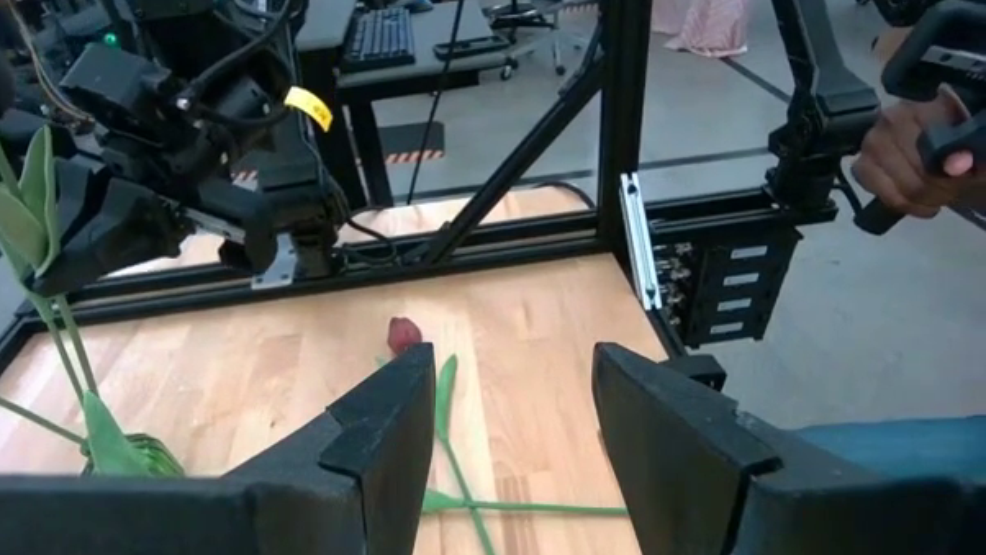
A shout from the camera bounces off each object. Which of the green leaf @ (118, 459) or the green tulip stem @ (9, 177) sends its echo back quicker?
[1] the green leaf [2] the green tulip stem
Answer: [1] the green leaf
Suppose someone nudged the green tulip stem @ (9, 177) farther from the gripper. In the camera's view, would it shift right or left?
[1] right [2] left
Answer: [2] left
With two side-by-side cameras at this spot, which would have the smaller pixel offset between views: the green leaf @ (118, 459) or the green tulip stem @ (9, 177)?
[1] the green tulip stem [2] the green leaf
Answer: [1] the green tulip stem
